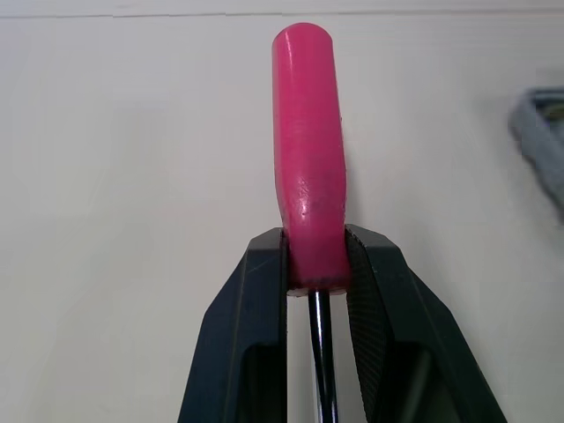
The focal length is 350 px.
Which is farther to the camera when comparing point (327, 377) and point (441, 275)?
point (441, 275)

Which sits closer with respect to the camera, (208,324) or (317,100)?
(208,324)

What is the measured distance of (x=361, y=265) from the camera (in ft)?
0.257

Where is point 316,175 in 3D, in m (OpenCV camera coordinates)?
(0.009, -0.010, 0.093)

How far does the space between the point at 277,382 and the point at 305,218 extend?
41mm

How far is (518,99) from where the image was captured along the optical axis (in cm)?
22.2

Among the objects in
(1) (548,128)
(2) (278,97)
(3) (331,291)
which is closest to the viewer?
(3) (331,291)

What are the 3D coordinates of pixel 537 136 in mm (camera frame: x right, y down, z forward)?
(146, -44, 197)

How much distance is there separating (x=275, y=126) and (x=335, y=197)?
31 millimetres

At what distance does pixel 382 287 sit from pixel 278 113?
63 millimetres

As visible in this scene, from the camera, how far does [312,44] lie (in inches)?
4.23

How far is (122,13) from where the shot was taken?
0.246m

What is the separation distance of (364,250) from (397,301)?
16 mm

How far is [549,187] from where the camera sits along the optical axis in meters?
0.189

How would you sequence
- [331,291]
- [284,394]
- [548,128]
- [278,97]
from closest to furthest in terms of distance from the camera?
1. [284,394]
2. [331,291]
3. [278,97]
4. [548,128]

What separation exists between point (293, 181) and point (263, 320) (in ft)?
0.140

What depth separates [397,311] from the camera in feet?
0.205

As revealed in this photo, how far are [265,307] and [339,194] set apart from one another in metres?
0.041

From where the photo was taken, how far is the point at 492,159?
0.647 feet

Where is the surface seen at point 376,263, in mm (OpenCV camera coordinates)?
(19, 11, 72)

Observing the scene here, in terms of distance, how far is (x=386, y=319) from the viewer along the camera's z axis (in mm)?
61

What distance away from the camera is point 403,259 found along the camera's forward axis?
0.241 ft

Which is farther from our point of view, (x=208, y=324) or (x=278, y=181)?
(x=278, y=181)
